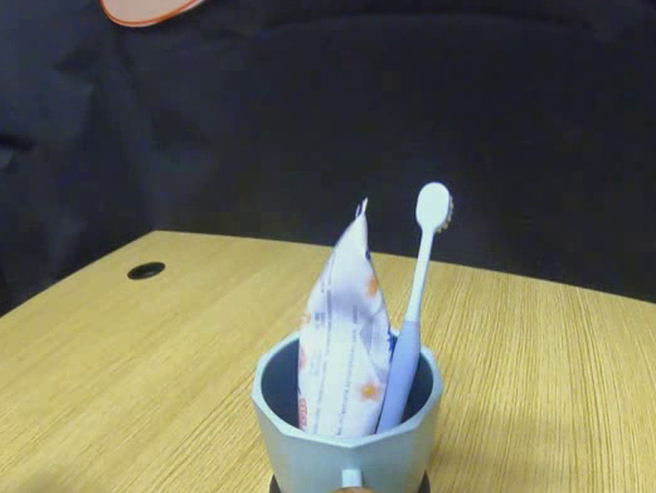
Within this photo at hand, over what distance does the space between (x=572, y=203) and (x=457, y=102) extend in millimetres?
153

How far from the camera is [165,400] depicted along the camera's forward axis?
0.922ft

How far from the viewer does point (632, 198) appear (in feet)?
1.015

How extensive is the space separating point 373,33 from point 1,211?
64.4 centimetres

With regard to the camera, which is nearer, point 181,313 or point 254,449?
point 254,449

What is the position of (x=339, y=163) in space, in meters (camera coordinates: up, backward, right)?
(0.105, -0.443, 0.012)

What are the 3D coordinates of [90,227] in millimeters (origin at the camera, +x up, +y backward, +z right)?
(59, -633, -415)

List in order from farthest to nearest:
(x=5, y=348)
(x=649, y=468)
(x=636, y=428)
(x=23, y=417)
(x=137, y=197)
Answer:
(x=137, y=197) → (x=5, y=348) → (x=23, y=417) → (x=636, y=428) → (x=649, y=468)

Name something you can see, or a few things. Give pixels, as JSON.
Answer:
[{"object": "cup", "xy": [341, 457]}]

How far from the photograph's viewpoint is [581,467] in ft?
0.604

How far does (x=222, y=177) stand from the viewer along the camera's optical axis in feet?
1.710

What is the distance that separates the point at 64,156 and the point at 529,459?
29.95 inches

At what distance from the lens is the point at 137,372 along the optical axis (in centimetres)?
31.8

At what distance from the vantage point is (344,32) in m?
0.347

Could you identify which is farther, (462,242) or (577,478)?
(462,242)

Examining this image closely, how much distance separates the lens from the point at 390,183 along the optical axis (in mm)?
431

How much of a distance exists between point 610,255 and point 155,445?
1.508ft

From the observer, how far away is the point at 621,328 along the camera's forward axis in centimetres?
33.3
